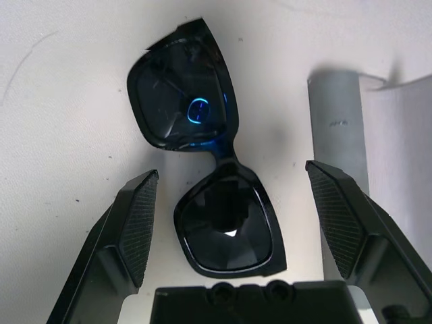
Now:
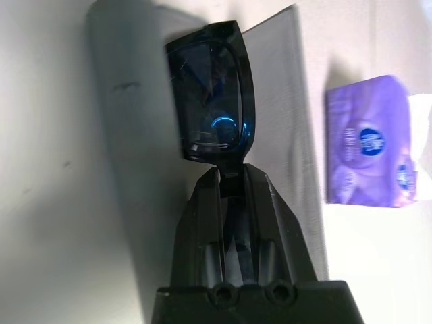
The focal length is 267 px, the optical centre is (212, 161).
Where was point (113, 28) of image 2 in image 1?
[321, 101]
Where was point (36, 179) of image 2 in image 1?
[270, 187]
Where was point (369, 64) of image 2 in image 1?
out of view
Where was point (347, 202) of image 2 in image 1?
out of view
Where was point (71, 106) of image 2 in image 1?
[288, 146]
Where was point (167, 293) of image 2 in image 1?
on the gripper
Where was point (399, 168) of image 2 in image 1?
out of view
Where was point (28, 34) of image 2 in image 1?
[272, 106]
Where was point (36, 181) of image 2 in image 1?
[270, 188]
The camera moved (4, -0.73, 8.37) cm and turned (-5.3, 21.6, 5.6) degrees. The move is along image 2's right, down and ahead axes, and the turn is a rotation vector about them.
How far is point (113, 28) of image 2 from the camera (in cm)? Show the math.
Match in image 1: (321, 101)
Lens distortion: small
Without the rotation = (321, 101) rotated by (5.3, -21.6, -5.6) degrees = (209, 74)
Shift in x = 209 - 113 = 96 px
Pixels from centre = 209 - 212 = -3 px
Depth = (focal length * move right - pixels from centre * move ahead) / shift = (267 * 4 - (-3) * 8.37) / 96 = (1068 - (-25.11)) / 96 = 1093.11 / 96 = 11.4 cm
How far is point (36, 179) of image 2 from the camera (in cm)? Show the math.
Match in image 1: (270, 187)
Lens distortion: small
Without the rotation = (270, 187) rotated by (5.3, -21.6, -5.6) degrees = (169, 161)
Shift in x = 169 - 36 = 133 px
Pixels from centre = 169 - 212 = -43 px
Depth = (focal length * move right - pixels from centre * move ahead) / shift = (267 * 4 - (-43) * 8.37) / 133 = (1068 - (-359.91)) / 133 = 1427.91 / 133 = 10.7 cm
